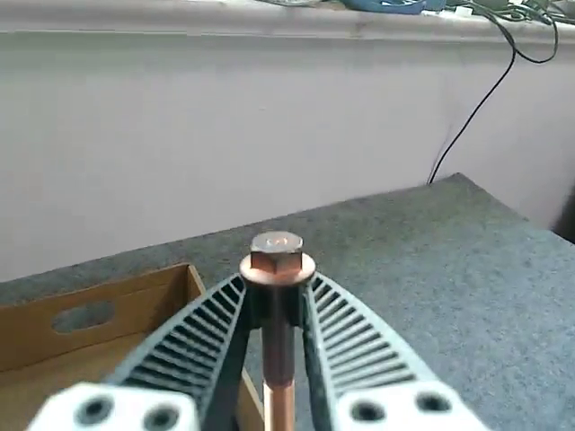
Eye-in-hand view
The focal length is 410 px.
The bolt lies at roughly 11.2 cm from the camera.
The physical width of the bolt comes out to 1.5 cm.
